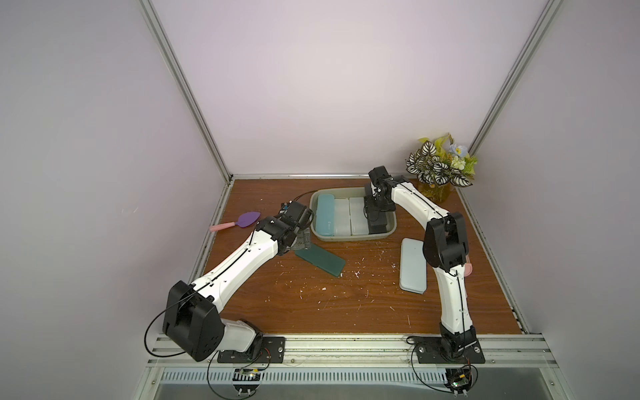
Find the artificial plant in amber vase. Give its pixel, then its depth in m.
(438, 165), 0.889 m
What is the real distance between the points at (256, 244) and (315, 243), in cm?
47.4
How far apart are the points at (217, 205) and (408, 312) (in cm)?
96.4
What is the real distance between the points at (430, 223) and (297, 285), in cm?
53.8
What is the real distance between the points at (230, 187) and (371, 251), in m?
0.764
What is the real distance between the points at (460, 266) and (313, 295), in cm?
49.5
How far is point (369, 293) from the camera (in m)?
0.866
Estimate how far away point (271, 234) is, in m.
0.554
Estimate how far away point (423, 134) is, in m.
1.088
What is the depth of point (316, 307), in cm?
83.6
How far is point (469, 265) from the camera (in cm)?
92.2
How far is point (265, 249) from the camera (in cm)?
52.4
